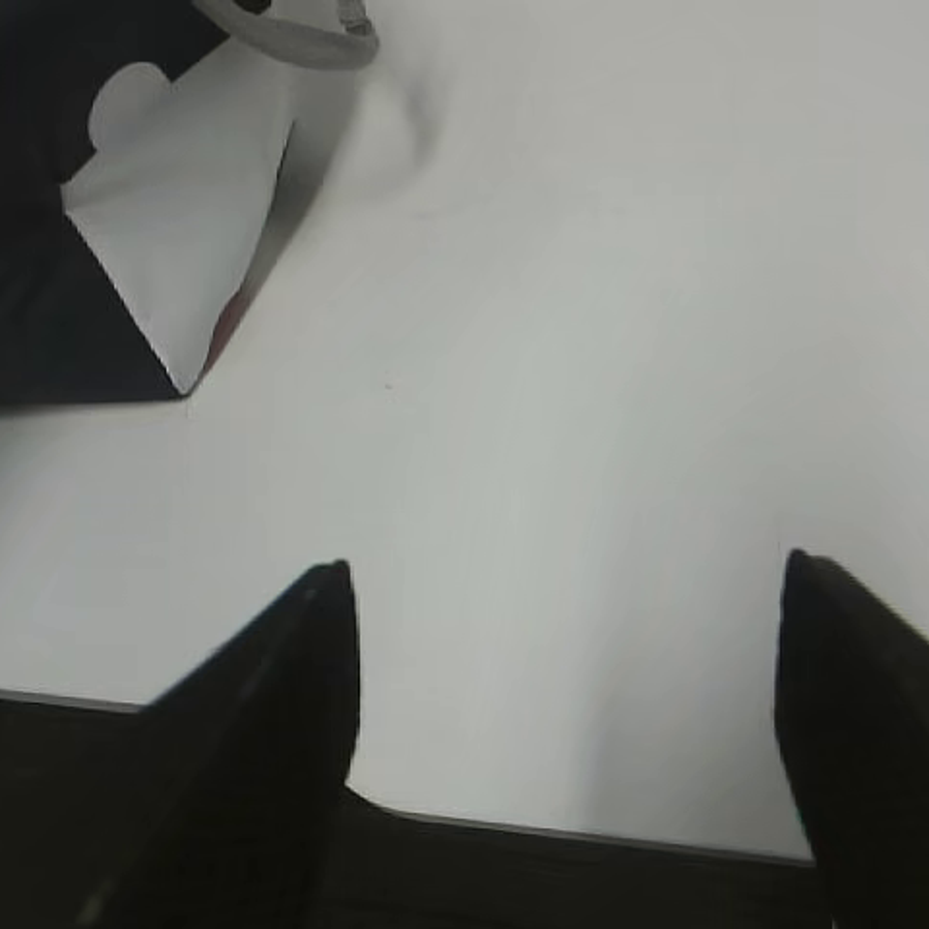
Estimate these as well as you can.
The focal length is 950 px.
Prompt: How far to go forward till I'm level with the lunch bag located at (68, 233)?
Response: 0.264 m

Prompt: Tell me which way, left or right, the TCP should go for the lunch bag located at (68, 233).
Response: left

